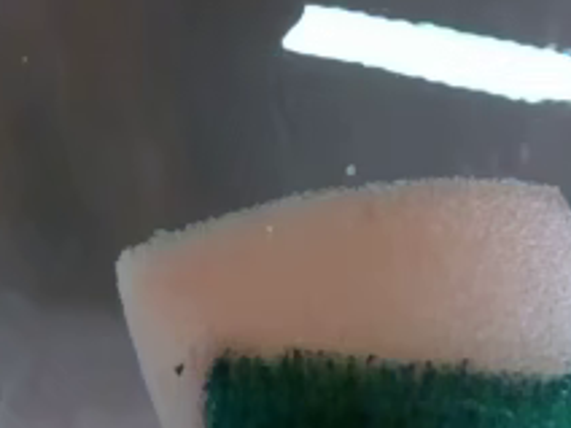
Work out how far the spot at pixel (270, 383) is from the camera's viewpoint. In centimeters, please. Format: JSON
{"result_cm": 8}
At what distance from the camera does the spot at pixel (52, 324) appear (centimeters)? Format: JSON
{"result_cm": 22}
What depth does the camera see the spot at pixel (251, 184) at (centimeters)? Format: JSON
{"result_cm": 22}
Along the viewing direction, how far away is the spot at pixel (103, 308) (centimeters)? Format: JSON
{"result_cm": 22}
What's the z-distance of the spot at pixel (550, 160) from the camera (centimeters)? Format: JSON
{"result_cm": 22}
